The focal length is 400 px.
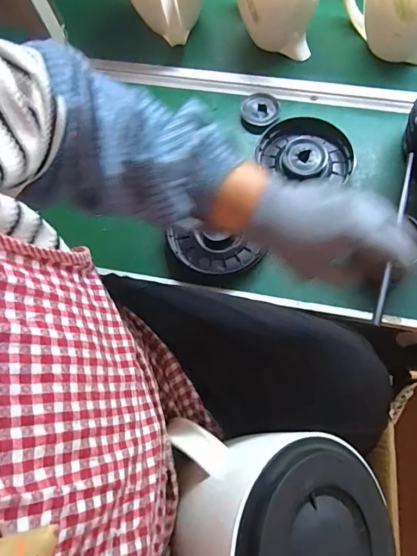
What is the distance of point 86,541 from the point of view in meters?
0.227

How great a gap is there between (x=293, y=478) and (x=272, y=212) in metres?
0.195

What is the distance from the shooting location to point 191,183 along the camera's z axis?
306 mm

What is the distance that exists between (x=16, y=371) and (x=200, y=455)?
0.203 metres

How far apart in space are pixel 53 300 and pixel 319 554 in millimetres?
252

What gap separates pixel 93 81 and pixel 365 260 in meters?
0.346

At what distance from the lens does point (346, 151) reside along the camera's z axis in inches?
21.23

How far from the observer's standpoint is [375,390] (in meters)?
0.402

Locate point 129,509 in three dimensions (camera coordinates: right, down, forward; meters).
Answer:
(-0.045, 0.136, 0.263)

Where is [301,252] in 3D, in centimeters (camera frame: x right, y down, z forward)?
(7.5, -2.2, 31.1)

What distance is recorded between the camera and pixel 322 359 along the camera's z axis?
0.412 metres

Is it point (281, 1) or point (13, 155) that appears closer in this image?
point (13, 155)

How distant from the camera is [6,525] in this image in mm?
188

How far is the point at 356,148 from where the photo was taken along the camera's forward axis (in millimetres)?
553

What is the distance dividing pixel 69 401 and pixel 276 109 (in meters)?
0.509

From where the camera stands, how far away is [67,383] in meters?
0.234

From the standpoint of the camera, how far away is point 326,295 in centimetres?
49.4

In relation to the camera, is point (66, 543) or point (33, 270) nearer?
point (66, 543)

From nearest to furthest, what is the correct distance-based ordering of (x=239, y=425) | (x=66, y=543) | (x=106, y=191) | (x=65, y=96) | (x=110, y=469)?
(x=66, y=543)
(x=110, y=469)
(x=65, y=96)
(x=106, y=191)
(x=239, y=425)

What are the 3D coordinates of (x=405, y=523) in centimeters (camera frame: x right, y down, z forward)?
(38.0, 45.8, 79.7)

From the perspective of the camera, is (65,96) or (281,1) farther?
(281,1)

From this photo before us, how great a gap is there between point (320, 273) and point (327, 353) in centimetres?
12.1

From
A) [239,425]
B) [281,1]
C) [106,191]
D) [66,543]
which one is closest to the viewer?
[66,543]
